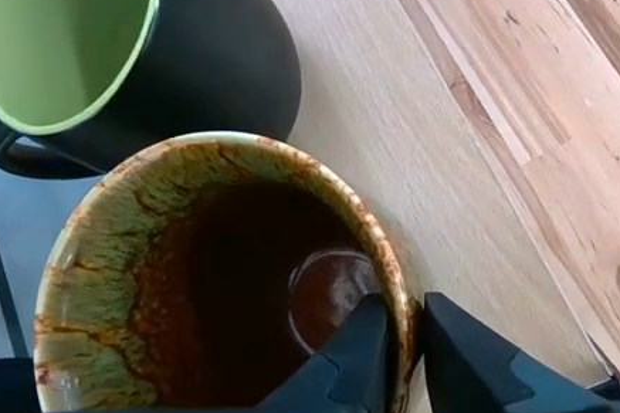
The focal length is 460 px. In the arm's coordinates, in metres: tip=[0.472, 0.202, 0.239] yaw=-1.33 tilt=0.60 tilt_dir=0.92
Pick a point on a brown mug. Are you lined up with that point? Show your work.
Brown mug: pixel (222, 253)
Spot straight below the gripper: (490, 295)
Error right in the picture ≈ -0.070 m
Error up in the picture ≈ 0.016 m
Picture right, in the arm's axes = (cos(yaw), sin(yaw)) = (cos(-1.33), sin(-1.33)) = (0.238, -0.971)
Picture up, in the arm's axes = (-sin(yaw), cos(yaw)) = (0.971, 0.238)
Move = error right × picture right + error up × picture up = -0.070 × (0.238, -0.971) + 0.016 × (0.971, 0.238) = (-0.001, 0.072) m
New position = tip + move = (0.472, 0.202) + (-0.001, 0.072) = (0.471, 0.274) m
Distance to move = √((-0.001)² + 0.072²) = 0.072 m
Lined up (within 0.02 m)? 0.072 ≥ 0.02, so no
